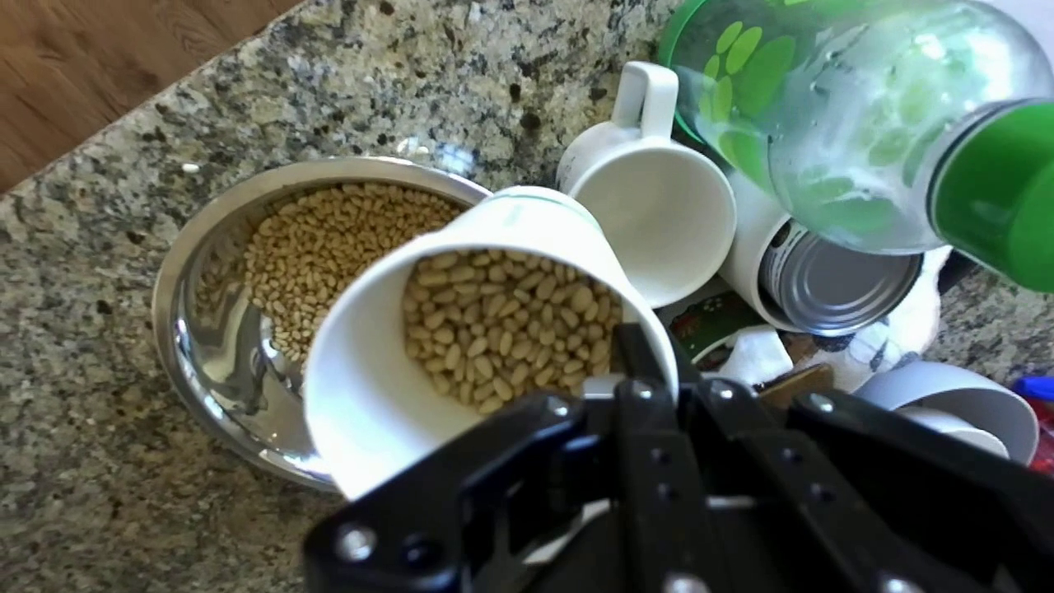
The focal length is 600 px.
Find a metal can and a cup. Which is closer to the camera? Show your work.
Metal can: pixel (836, 287), depth ≈ 31.3 cm
Cup: pixel (653, 190), depth ≈ 35.9 cm
Depths: 31.3 < 35.9
Closer to the camera: metal can
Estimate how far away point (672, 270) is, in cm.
34.7
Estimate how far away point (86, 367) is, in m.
0.427
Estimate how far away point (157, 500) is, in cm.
49.9
